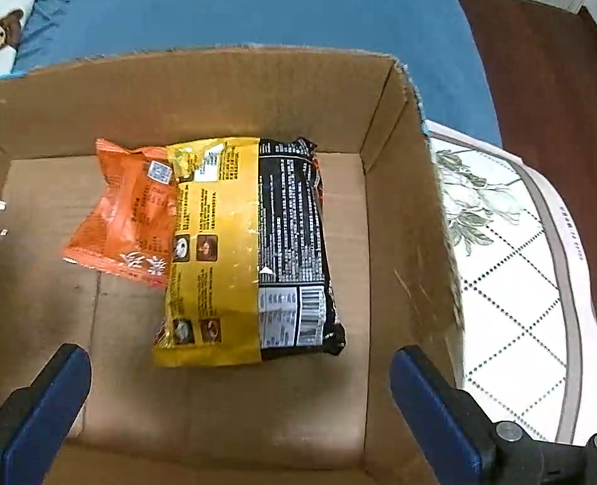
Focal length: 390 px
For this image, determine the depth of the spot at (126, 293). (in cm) 24.8 cm
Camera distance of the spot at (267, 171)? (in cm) 24.5 cm
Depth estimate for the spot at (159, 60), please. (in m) 0.204 m
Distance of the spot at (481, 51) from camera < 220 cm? yes
